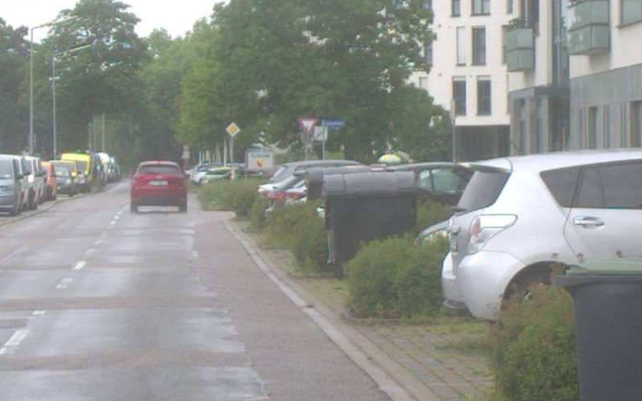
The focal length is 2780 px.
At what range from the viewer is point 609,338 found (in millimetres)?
13819

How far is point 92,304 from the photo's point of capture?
31900 mm

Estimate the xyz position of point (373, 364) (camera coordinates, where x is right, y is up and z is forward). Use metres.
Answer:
(0.42, -1.31, 22.38)

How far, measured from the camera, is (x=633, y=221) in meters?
22.5

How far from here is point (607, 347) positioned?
13.9 metres

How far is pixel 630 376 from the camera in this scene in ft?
45.2

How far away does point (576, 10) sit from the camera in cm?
7157

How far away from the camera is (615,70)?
211ft

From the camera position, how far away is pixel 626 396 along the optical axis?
45.3 ft

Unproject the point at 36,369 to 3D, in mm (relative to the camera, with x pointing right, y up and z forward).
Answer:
(-2246, -1333, 21945)

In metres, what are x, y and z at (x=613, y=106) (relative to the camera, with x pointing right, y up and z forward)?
(6.75, 2.16, 64.65)

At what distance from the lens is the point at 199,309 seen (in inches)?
1217
